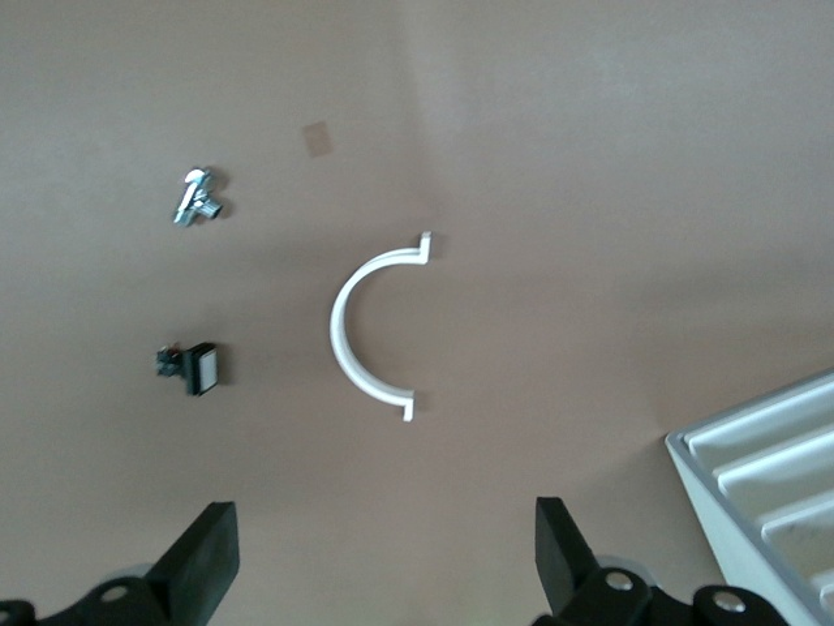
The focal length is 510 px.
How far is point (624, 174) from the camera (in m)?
0.478
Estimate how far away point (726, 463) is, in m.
0.523
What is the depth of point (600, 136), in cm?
46.9
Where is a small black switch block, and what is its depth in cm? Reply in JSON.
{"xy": [192, 367], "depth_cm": 52.0}
